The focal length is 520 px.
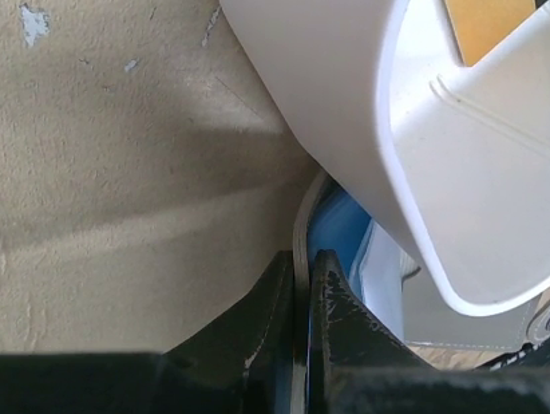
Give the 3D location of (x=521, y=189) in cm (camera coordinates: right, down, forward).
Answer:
(7.0, -0.5, 14.2)

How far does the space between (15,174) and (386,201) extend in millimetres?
94

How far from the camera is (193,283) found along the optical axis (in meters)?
0.182

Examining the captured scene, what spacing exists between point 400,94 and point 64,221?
112 mm

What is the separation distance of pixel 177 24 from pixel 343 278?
0.248 ft

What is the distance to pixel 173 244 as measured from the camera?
0.170 m

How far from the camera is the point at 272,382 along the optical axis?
69mm

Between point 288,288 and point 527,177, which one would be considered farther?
point 527,177

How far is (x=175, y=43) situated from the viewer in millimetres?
135

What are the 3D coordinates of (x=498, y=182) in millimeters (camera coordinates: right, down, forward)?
(66, -7, 147)

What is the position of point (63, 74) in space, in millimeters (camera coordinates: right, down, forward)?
(-50, -32, 128)

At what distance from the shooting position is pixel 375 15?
2.80 inches

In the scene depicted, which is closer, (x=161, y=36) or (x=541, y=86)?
(x=161, y=36)

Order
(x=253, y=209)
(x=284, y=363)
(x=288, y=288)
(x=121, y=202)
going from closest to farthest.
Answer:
(x=284, y=363)
(x=288, y=288)
(x=121, y=202)
(x=253, y=209)

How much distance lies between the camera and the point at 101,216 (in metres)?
0.153

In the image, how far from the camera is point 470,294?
0.118 m

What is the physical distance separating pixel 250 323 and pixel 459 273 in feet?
0.197

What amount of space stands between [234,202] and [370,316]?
8.6 cm

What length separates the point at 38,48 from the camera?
0.123m

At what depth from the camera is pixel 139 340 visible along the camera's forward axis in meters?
0.185

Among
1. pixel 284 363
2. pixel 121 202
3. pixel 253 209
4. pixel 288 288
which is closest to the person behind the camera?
pixel 284 363

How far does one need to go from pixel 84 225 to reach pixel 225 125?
0.158 feet

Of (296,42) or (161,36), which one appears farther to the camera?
(161,36)
